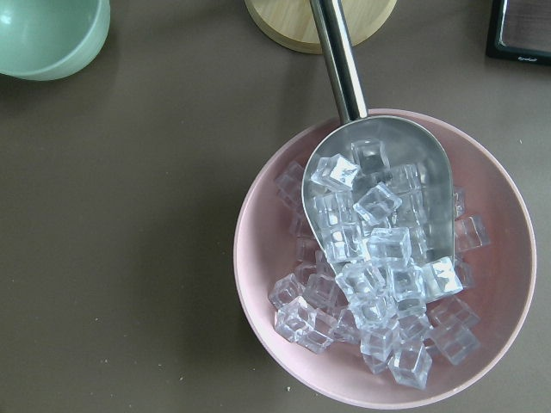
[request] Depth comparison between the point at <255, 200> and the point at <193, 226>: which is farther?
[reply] The point at <193, 226> is more distant.
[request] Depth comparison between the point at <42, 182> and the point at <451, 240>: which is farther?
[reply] The point at <42, 182> is more distant.
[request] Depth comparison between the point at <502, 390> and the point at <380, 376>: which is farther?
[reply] The point at <502, 390> is more distant.
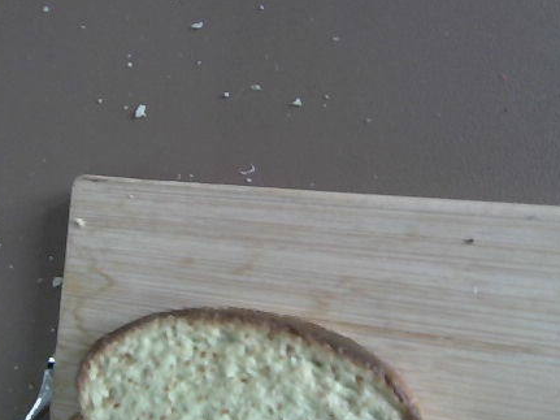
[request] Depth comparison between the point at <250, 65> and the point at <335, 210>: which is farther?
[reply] The point at <250, 65> is more distant.
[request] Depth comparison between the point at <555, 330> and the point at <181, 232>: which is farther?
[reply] The point at <181, 232> is more distant.
